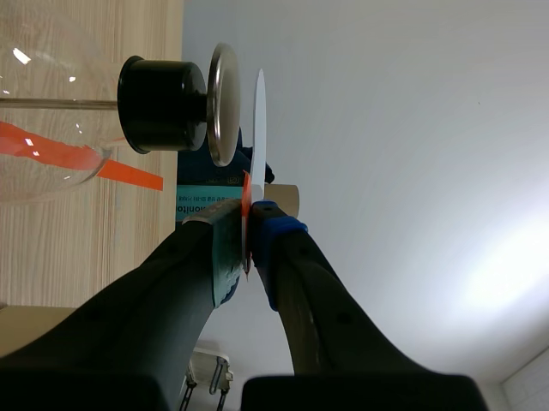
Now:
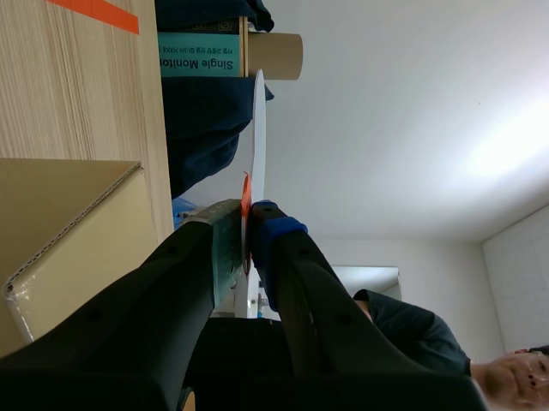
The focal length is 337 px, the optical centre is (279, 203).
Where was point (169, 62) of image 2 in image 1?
[183, 209]
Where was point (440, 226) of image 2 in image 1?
[451, 362]
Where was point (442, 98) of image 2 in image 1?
[430, 232]
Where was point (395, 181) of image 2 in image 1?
[397, 312]
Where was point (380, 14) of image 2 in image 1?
[365, 165]
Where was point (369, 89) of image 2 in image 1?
[361, 225]
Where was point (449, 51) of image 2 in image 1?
[429, 193]
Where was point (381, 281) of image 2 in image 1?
out of view
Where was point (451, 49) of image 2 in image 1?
[431, 191]
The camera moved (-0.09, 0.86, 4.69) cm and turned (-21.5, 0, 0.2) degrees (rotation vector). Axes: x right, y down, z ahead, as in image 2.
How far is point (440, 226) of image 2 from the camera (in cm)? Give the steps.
Same point in image 1: (451, 362)
Lens distortion: small
With the camera's turn undone = (451, 362) rotated by (21.5, 0, -0.2) degrees = (435, 225)
Disparity in x = 435 - 440 = -5 px, too small to triangulate
Estimated depth ≈ 223.2 cm
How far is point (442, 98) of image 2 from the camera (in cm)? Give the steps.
Same point in image 1: (430, 232)
Lens distortion: small
With the camera's turn undone = (430, 232) rotated by (21.5, 0, -0.2) degrees = (436, 102)
Disparity in x = 436 - 442 = -6 px, too small to triangulate
Estimated depth ≈ 117.5 cm
